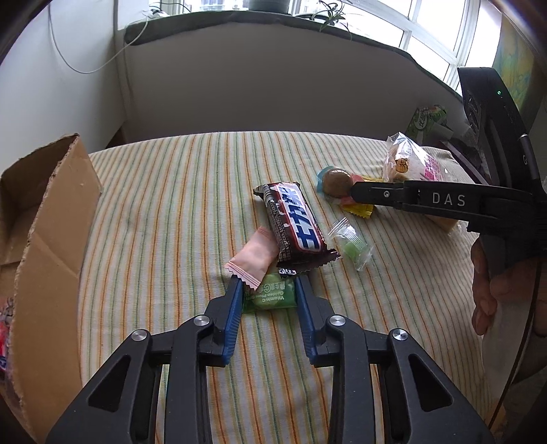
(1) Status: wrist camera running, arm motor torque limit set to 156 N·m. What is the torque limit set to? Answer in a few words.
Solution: 156 N·m
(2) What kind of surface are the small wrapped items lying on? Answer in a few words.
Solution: A table with a striped surface
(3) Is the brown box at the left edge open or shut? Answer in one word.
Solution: Open
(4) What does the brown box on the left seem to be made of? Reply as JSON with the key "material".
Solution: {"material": "cardboard"}
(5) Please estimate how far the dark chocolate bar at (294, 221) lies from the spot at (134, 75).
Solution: That's roughly 64.2 centimeters.
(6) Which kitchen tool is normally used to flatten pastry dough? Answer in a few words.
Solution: A rolling pin
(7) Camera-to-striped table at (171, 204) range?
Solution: Roughly 15.1 centimeters.
